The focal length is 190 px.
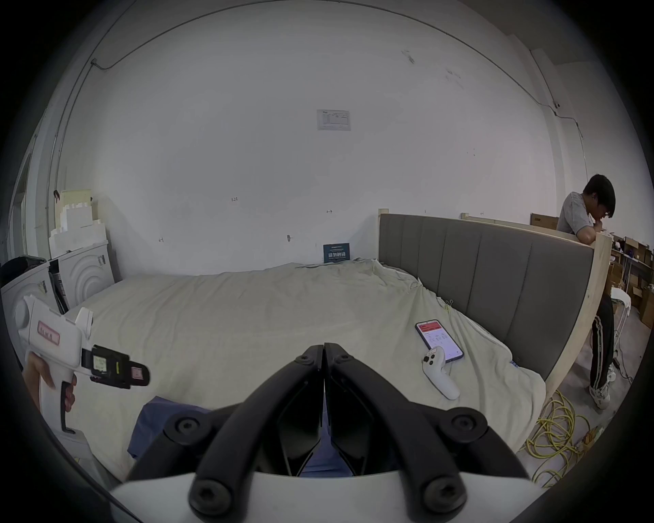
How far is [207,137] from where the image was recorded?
96.2 cm

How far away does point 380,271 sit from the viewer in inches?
36.82

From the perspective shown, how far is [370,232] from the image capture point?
1.292 metres

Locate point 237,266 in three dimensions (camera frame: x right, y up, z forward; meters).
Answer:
(-0.600, -0.029, 1.212)

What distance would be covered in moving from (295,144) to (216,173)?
0.547 meters

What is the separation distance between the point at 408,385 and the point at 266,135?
4.590 feet

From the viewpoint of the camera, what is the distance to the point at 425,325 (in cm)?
50.1

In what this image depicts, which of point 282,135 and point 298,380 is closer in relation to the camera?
point 298,380

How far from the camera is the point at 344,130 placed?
43.01 inches

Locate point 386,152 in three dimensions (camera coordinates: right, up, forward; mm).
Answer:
(406, 762, 1164)

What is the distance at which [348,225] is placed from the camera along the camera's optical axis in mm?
1260

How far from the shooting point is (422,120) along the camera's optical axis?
1.122 meters

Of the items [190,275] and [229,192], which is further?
[190,275]

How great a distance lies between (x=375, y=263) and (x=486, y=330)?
69.5 cm

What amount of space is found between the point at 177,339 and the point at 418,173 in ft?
5.405

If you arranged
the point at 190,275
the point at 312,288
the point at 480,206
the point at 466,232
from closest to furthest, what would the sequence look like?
the point at 466,232 < the point at 312,288 < the point at 190,275 < the point at 480,206

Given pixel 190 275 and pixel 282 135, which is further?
pixel 190 275

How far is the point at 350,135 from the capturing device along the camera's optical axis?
43.57 inches

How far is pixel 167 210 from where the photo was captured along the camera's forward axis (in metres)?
1.036

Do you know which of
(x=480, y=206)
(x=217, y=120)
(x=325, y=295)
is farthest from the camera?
(x=480, y=206)

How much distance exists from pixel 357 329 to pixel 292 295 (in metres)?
0.335

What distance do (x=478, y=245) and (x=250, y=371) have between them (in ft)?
2.188

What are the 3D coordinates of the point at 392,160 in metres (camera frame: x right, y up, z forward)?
(0.452, 0.708, 1.185)
